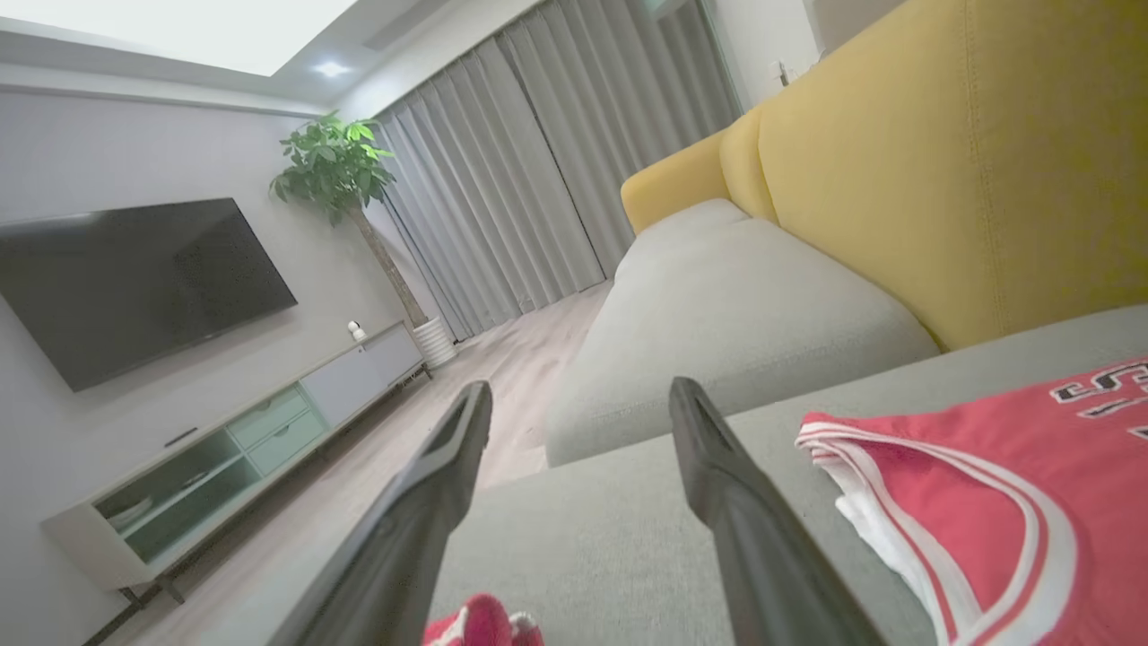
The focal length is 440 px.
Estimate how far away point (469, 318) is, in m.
4.316
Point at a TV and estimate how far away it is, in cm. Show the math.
Location: (129, 281)
Opposite edges: (113, 210), (171, 354)
Span in the image = sqrt((171 - 113)**2 + (354 - 210)**2) = 155 px
Real span ~ 74.8 cm
Depth = focal length * real span / span in the image = 440 * 74.8 / 155 = 212.3 cm
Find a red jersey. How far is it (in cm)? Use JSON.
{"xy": [994, 501], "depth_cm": 20.7}
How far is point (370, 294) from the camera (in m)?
3.474
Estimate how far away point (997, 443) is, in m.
0.232
